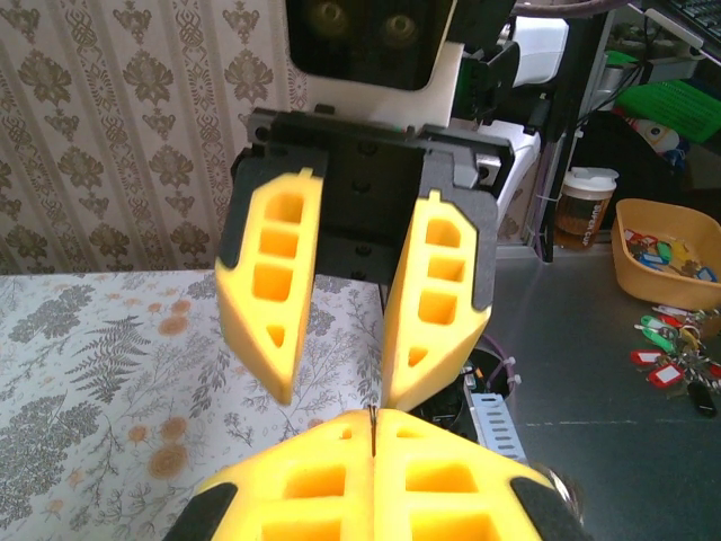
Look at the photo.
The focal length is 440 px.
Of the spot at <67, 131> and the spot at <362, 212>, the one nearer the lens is the spot at <362, 212>.
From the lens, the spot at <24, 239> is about 76.1 cm away.
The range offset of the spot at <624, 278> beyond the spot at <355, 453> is 62.2 cm.
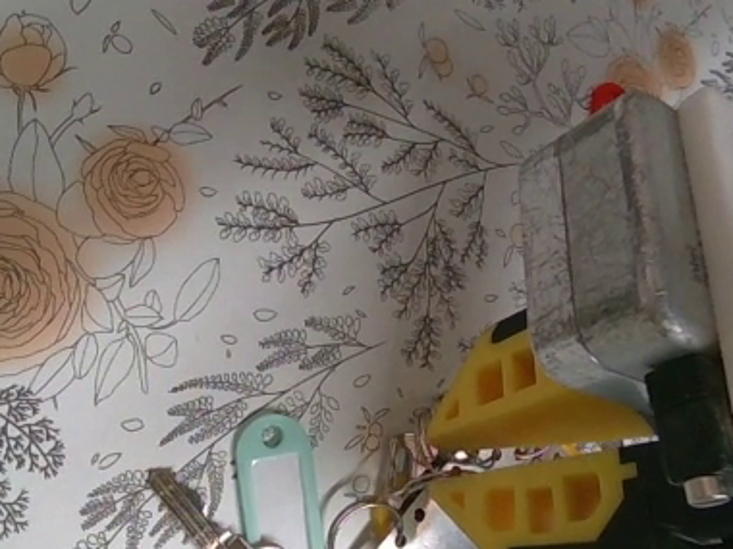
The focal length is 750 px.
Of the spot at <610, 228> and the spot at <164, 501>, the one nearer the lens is the spot at <610, 228>.
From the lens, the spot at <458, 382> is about 20.6 cm away.
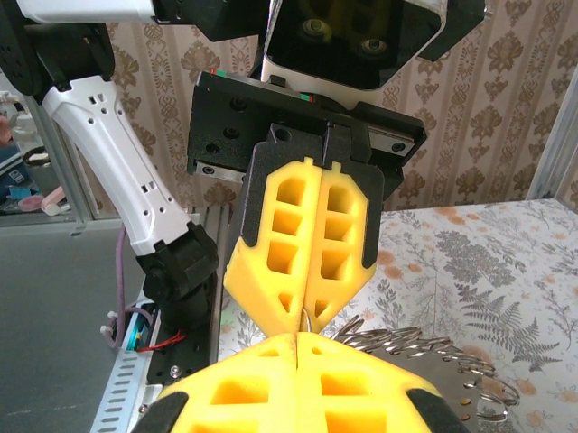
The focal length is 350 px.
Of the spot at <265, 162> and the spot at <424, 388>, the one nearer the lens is the spot at <424, 388>.
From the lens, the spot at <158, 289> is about 41.5 cm away.
